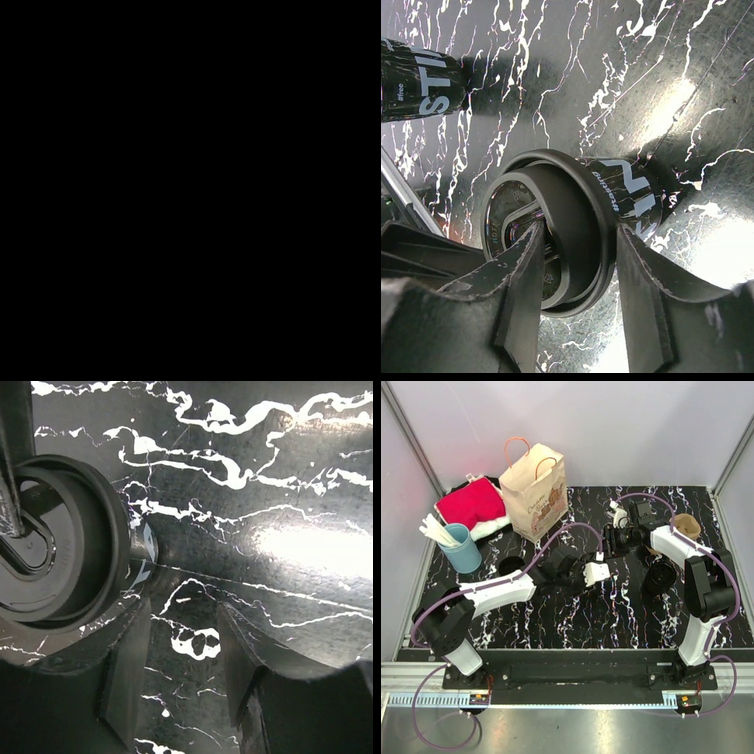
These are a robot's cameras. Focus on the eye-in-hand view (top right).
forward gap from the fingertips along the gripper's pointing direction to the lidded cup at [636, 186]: 3.8 centimeters
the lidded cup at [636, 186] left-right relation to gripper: right
